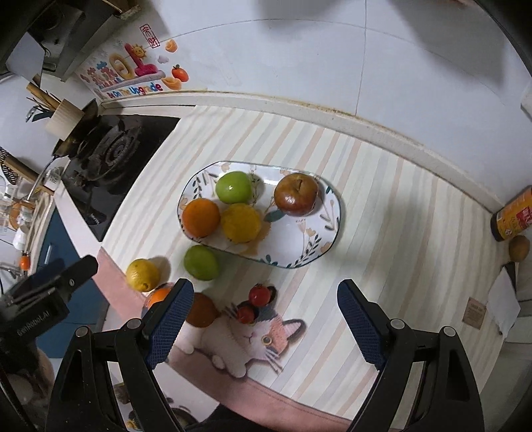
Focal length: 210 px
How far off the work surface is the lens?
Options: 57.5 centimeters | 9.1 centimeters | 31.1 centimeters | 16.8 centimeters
31.1 centimeters
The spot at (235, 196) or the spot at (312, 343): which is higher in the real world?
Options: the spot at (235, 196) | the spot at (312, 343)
the spot at (235, 196)
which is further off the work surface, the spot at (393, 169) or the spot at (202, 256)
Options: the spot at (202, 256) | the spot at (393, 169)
the spot at (202, 256)
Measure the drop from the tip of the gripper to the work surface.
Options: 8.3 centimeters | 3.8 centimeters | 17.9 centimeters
17.9 centimeters
